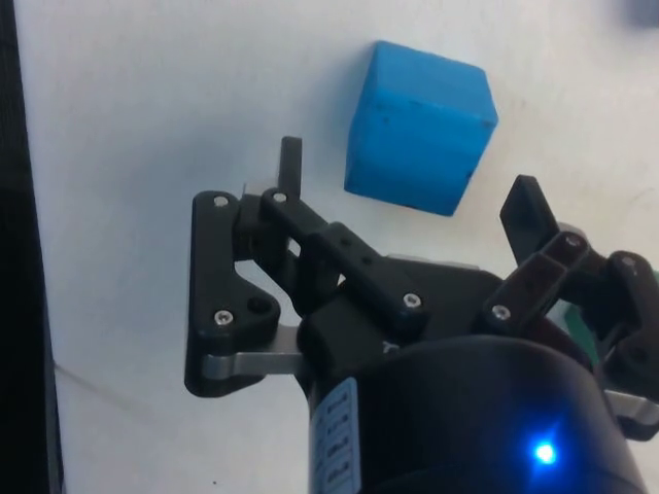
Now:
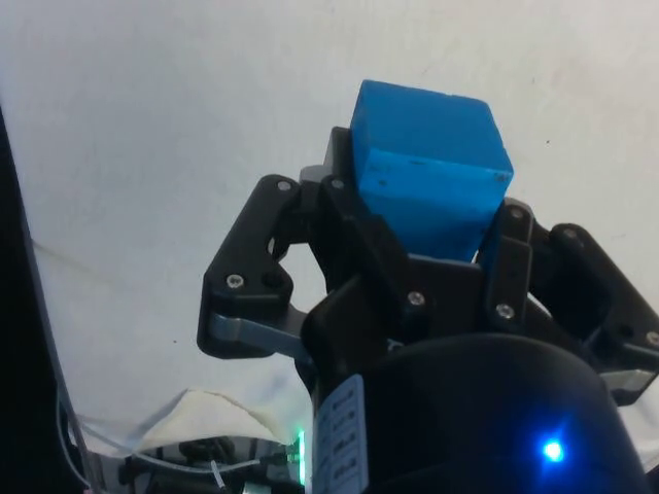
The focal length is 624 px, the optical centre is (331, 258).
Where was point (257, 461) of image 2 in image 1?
out of view
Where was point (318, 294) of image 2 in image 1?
hidden
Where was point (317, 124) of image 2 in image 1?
[460, 248]
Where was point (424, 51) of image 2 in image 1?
[642, 170]
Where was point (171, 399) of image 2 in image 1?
out of view
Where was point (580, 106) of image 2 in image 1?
out of view
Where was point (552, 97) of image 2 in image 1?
out of view
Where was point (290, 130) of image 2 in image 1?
[421, 252]
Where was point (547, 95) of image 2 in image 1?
out of view
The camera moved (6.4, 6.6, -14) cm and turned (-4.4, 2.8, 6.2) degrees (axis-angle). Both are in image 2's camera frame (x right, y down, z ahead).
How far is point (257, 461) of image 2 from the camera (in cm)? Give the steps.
Same point in image 1: out of view, so can't triangulate
Depth by eye ≈ 79.8 cm
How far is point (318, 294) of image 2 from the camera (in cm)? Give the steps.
Same point in image 1: hidden, so can't triangulate
Depth by eye ≈ 62.5 cm
